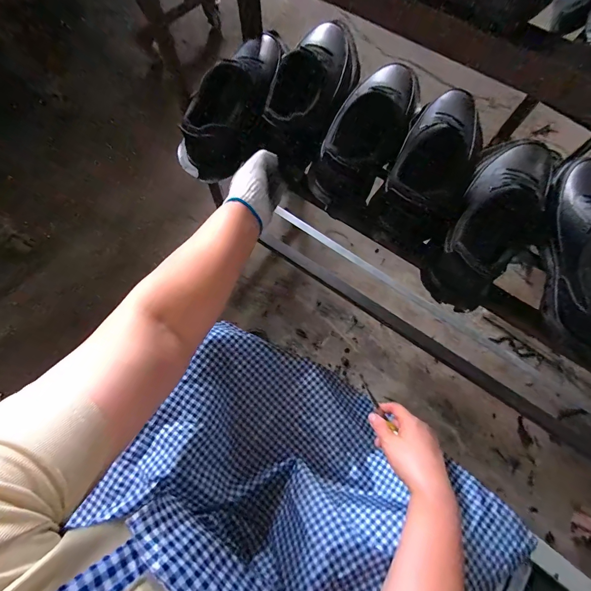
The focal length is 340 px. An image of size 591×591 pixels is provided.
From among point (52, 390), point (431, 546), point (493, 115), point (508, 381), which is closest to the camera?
point (52, 390)

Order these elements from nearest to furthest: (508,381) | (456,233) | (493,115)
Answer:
1. (456,233)
2. (508,381)
3. (493,115)

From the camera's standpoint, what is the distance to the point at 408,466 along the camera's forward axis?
1.372ft

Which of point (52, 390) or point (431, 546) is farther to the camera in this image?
point (431, 546)

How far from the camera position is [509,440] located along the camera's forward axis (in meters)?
0.906

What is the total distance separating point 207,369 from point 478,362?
0.864m

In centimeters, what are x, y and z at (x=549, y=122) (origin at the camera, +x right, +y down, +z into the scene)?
(88.8, -60.7, 119.6)

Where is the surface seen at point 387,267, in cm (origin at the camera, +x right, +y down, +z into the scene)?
(29.0, -8.8, 108.4)

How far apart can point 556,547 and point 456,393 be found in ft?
1.400

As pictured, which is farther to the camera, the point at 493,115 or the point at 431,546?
the point at 493,115

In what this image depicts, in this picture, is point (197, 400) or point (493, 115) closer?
point (197, 400)

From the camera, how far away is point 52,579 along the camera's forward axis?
18.2cm

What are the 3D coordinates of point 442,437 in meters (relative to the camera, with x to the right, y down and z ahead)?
(0.414, 0.399, 0.961)

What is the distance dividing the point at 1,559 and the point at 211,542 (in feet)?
0.522

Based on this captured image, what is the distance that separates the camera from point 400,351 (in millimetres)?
1031

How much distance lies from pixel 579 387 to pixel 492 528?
0.783 meters

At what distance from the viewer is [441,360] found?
0.995 metres

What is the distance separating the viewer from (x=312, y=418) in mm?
525

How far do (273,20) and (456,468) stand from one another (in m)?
1.966

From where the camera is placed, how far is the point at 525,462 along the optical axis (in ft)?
2.912

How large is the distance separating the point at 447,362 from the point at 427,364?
5.5cm

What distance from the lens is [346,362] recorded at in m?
0.991

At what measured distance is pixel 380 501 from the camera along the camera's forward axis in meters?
0.460
